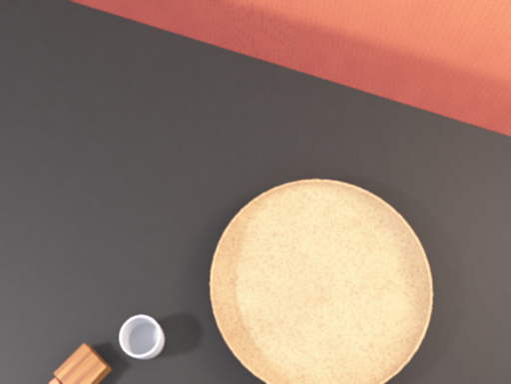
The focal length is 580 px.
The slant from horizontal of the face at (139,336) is 0°.
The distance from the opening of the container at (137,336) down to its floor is 0.032m.
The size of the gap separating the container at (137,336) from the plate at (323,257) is 0.059m.
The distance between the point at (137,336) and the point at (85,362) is 0.059m.
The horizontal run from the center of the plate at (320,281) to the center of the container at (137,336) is 0.201m.
